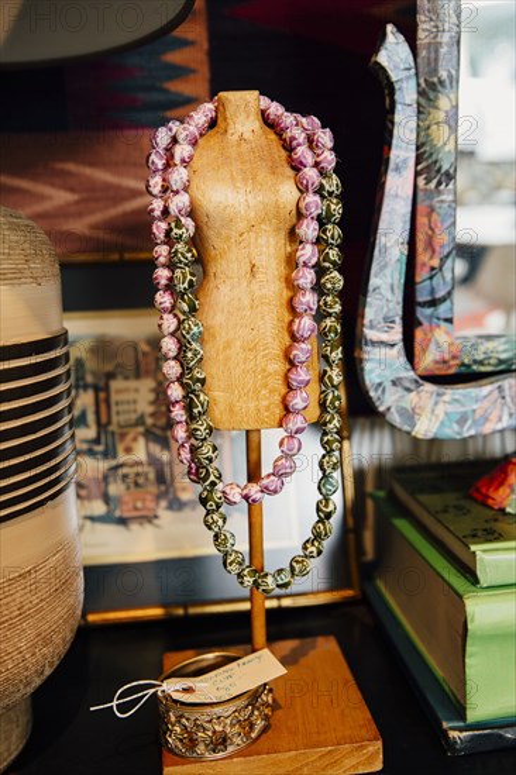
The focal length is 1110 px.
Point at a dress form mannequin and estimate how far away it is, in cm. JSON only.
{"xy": [248, 286], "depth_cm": 62.1}
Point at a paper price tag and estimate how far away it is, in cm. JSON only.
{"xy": [230, 679], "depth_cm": 65.5}
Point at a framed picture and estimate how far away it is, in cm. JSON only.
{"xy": [161, 495], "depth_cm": 79.0}
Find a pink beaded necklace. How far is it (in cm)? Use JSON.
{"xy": [305, 295], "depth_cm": 61.6}
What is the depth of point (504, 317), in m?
0.725
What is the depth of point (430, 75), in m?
0.675
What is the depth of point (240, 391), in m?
0.628
